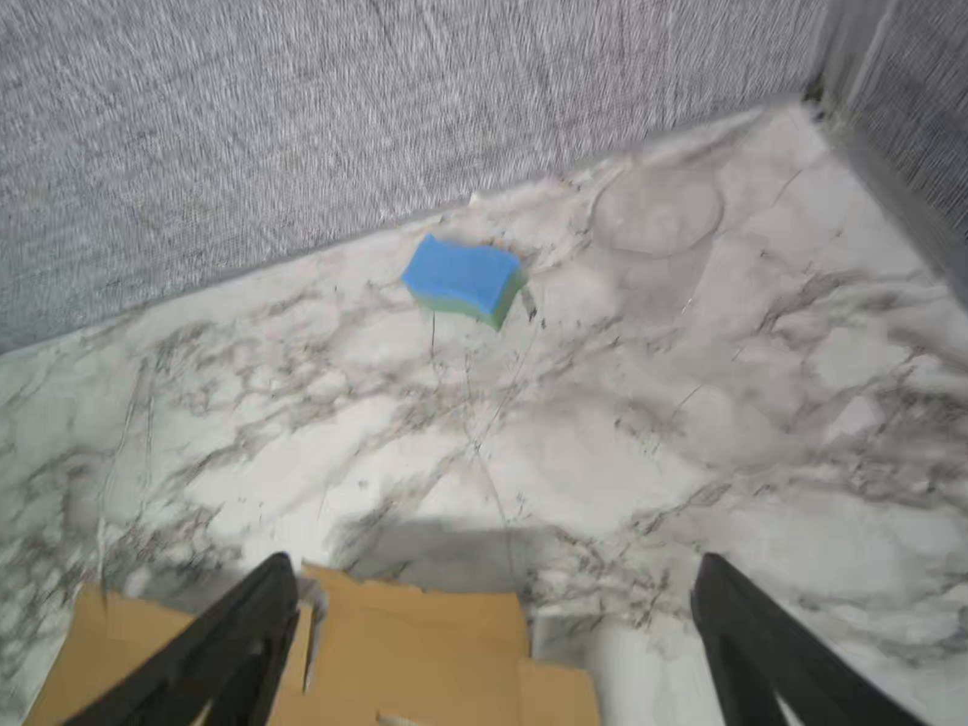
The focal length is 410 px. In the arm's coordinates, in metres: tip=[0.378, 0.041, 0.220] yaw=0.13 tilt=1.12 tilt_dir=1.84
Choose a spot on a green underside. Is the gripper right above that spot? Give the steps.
Green underside: at (436, 302)
Spot straight below the gripper: (584, 631)
Error right in the picture ≈ -0.104 m
Error up in the picture ≈ 0.247 m
Picture right, in the arm's axes = (cos(yaw), sin(yaw)) = (cos(0.13), sin(0.13)) = (0.992, 0.130)
Picture up, in the arm's axes = (-sin(yaw), cos(yaw)) = (-0.130, 0.992)
Move = error right × picture right + error up × picture up = -0.104 × (0.992, 0.130) + 0.247 × (-0.130, 0.992) = (-0.135, 0.232) m
New position = tip + move = (0.378, 0.041) + (-0.135, 0.232) = (0.243, 0.273) m
Length of the move = √((-0.135)² + 0.232²) = 0.268 m
Lined up (within 0.02 m)? 0.268 ≥ 0.02, so no
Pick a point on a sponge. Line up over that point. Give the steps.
Sponge: at (469, 279)
Spot straight below the gripper: (584, 631)
Error right in the picture ≈ -0.066 m
Error up in the picture ≈ 0.250 m
Picture right, in the arm's axes = (cos(yaw), sin(yaw)) = (cos(0.13), sin(0.13)) = (0.992, 0.130)
Picture up, in the arm's axes = (-sin(yaw), cos(yaw)) = (-0.130, 0.992)
Move = error right × picture right + error up × picture up = -0.066 × (0.992, 0.130) + 0.250 × (-0.130, 0.992) = (-0.098, 0.239) m
New position = tip + move = (0.378, 0.041) + (-0.098, 0.239) = (0.280, 0.280) m
Length of the move = √((-0.098)² + 0.239²) = 0.258 m
Lined up before moving (within 0.02 m)? 0.258 ≥ 0.02, so no
